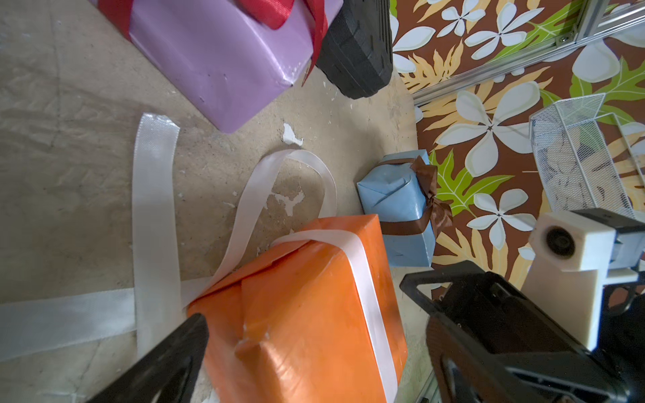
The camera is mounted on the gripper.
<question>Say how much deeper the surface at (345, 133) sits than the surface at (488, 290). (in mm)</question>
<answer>116 mm</answer>
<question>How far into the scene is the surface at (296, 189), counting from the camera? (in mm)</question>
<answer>233 mm</answer>
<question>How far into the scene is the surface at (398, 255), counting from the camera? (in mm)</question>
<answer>338 mm</answer>
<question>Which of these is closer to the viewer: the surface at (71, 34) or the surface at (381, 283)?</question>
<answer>the surface at (71, 34)</answer>
